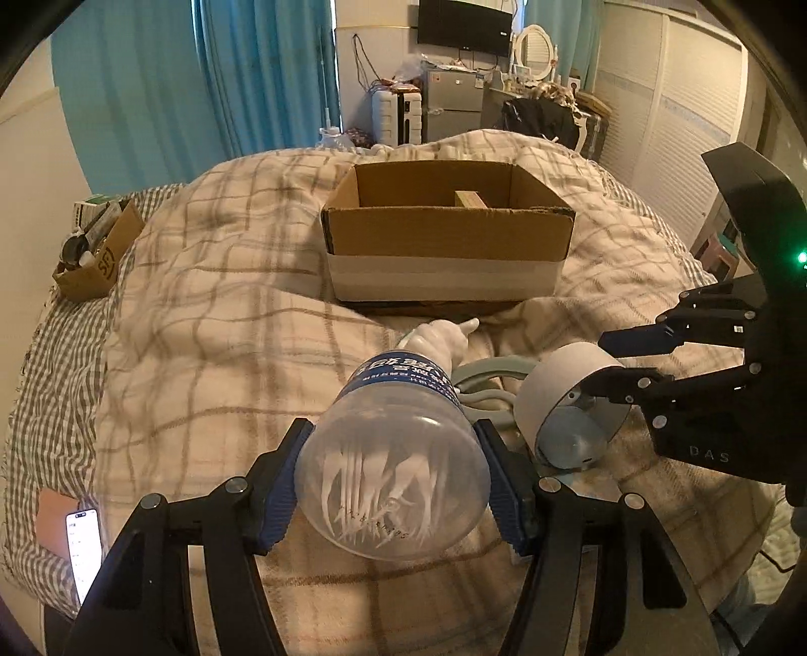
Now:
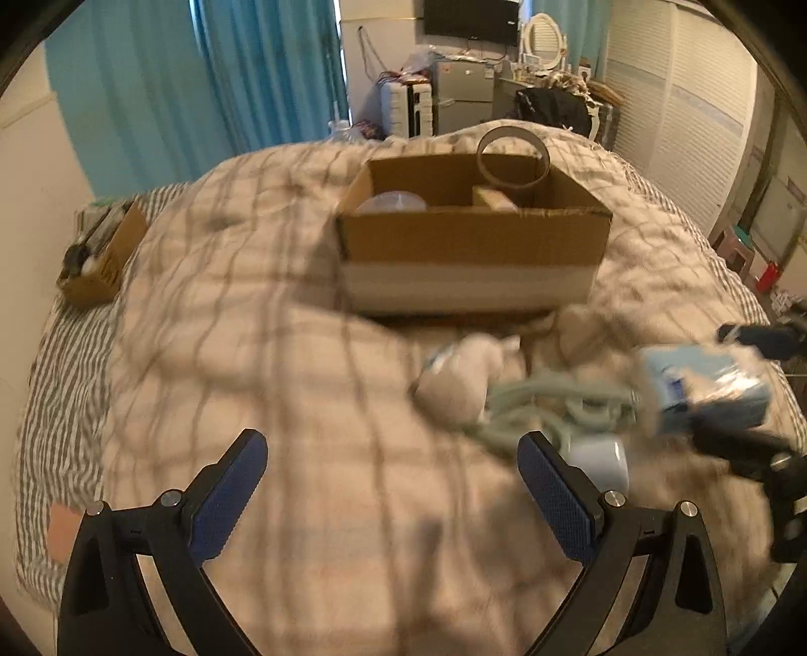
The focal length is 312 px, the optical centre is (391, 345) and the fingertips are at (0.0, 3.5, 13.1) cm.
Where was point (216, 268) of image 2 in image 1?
[211, 261]
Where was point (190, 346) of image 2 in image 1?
[189, 325]
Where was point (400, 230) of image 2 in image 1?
[382, 225]
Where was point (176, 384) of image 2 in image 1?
[173, 361]
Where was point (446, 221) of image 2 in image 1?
[424, 218]
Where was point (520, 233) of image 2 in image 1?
[488, 229]
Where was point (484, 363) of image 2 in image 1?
[447, 341]
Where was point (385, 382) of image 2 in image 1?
[362, 358]
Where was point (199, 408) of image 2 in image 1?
[195, 380]
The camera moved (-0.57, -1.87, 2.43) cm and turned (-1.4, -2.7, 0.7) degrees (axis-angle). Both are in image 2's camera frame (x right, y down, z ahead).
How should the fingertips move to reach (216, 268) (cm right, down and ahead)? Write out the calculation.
Same point in image 1: (211, 261)
Lens distortion: too large to triangulate
Depth by eye ≈ 25.5 cm
Right of the camera ≈ -16.7 cm
Down from the camera ≈ -7.3 cm
From the fingertips = (right, down, depth) - fingertips = (-16.7, -7.3, 25.5) - (0.0, 3.5, 13.1) = (-16.7, -10.8, 12.4) cm
Would the fingertips close on that exact spot? no
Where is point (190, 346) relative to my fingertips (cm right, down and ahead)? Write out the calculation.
Same point in image 1: (189, 325)
Lens distortion: too large to triangulate
Depth by eye ≈ 18.0 cm
Right of the camera ≈ -13.7 cm
Down from the camera ≈ 0.1 cm
From the fingertips = (right, down, depth) - fingertips = (-13.7, 0.1, 18.0) - (0.0, 3.5, 13.1) = (-13.7, -3.4, 4.9) cm
Would the fingertips close on that exact spot? no
